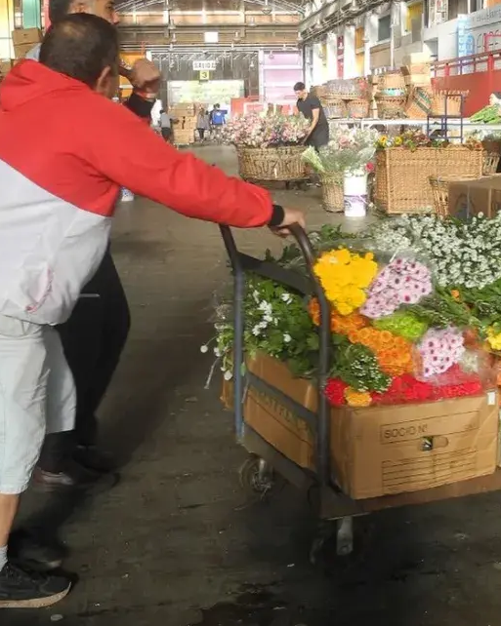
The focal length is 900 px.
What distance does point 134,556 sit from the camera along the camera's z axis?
10.3 feet

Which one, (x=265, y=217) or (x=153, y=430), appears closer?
(x=265, y=217)

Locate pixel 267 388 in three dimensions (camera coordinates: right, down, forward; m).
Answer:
(0.06, 0.27, 3.21)

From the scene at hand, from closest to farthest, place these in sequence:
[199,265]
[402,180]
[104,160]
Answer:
[104,160] < [199,265] < [402,180]

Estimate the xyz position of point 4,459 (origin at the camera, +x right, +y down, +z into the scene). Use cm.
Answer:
(-68, 41, 264)

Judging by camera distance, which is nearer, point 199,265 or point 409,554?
point 409,554

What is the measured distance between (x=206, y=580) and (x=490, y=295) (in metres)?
1.31

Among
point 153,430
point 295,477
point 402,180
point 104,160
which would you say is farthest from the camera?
point 402,180

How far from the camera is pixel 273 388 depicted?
124 inches

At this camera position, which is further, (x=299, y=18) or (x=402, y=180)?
(x=299, y=18)

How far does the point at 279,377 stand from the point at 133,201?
13037 millimetres

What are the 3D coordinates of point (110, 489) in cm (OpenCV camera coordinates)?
(-55, 70, 372)

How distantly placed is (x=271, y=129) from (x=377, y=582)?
45.2ft

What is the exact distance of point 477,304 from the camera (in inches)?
119

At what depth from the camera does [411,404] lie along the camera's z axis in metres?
2.78

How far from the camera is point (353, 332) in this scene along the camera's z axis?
286 centimetres

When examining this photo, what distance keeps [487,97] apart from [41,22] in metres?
15.5

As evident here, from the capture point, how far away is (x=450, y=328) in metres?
2.88

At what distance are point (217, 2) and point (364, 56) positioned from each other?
47.9 ft

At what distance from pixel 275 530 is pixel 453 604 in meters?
0.76

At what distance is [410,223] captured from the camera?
345cm

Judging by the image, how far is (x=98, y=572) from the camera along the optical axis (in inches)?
120

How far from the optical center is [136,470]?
12.9ft
